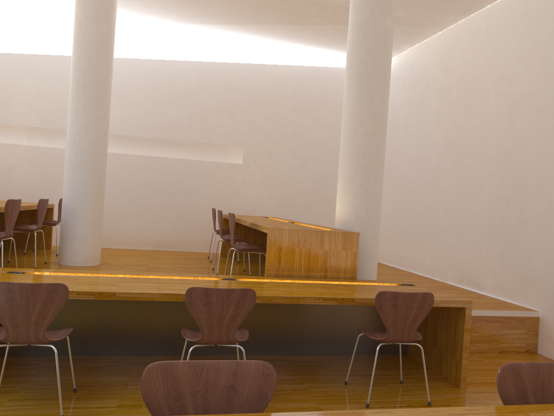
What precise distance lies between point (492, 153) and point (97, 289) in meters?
4.18

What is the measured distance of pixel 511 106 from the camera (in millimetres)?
4840

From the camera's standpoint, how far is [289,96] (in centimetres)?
751

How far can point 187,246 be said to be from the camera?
23.6 feet

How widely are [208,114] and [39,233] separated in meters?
2.88

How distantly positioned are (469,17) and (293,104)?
2824 mm

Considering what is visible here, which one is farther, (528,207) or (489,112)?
(489,112)

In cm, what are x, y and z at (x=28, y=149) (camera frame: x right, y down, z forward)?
(-346, -82, 669)

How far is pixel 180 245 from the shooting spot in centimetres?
719

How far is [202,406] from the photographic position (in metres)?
1.39

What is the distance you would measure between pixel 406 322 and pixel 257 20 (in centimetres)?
479

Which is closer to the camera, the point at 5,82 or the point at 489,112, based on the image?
the point at 489,112

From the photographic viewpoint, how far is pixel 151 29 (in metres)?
7.05

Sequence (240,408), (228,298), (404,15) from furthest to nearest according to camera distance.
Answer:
(404,15) > (228,298) > (240,408)

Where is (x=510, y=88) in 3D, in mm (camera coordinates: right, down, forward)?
(2374, -1216, 4868)

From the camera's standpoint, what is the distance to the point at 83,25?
5.06 metres

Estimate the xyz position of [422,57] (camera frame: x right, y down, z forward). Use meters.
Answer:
(2.02, -2.09, 6.65)

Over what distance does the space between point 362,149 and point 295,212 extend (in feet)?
10.8

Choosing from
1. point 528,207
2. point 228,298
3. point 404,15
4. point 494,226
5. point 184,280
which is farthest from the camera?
point 404,15

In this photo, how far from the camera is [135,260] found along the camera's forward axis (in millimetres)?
5855

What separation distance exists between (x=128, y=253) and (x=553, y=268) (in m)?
5.00

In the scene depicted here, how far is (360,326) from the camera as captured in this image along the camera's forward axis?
152 inches

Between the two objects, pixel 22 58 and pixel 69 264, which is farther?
pixel 22 58
